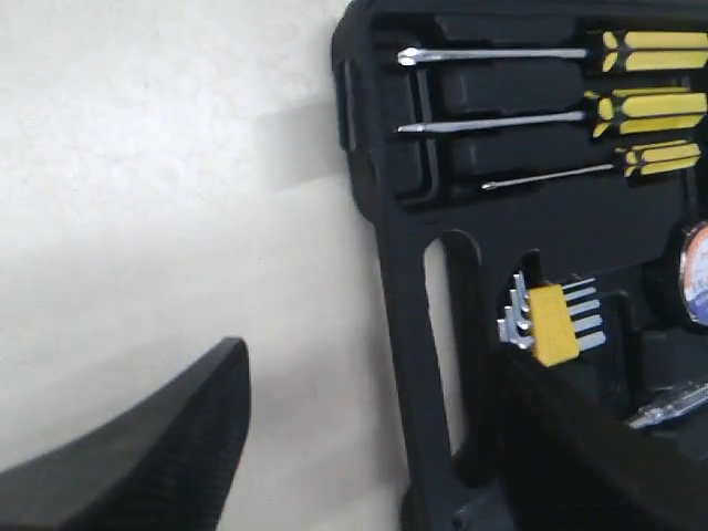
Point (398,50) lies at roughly 20.7 centimeters from the camera.
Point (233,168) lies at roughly 19.2 centimeters from the camera.
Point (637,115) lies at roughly 25.4 centimeters from the camera.
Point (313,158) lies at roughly 20.5 centimeters from the camera.
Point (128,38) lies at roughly 17.8 centimeters from the camera.
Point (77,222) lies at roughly 17.0 centimeters from the camera.
